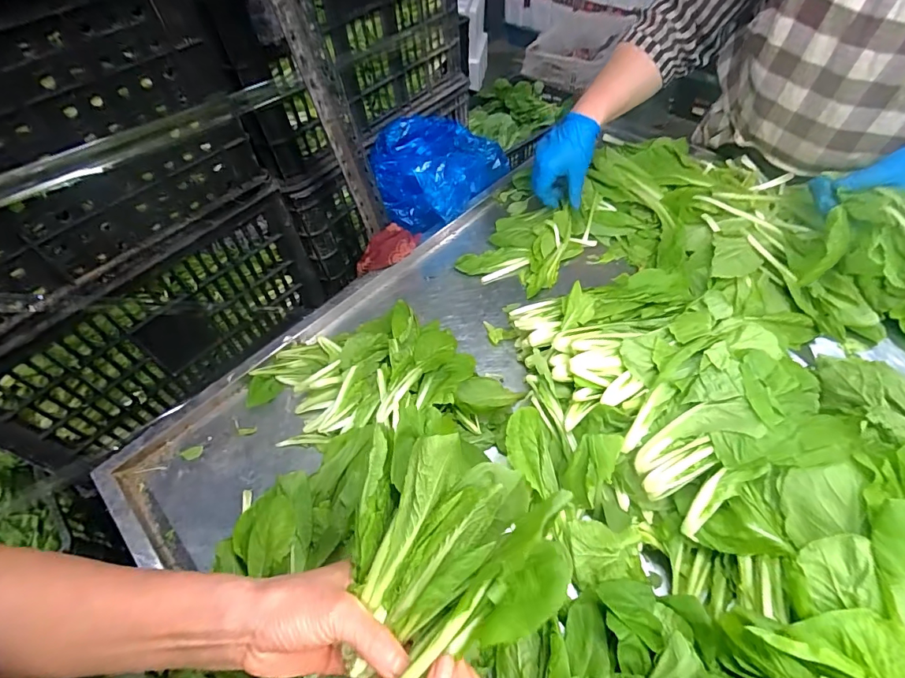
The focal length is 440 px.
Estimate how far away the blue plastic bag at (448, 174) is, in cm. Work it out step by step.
Opposite edges: (390, 221), (486, 138)
True span ≈ 22.9 cm
Span in the image = sqrt((486 - 390)^2 + (221 - 138)^2) = 127 px
Distance = focal length * true span / span in the image = 440 * 22.9 / 127 = 79.3 cm
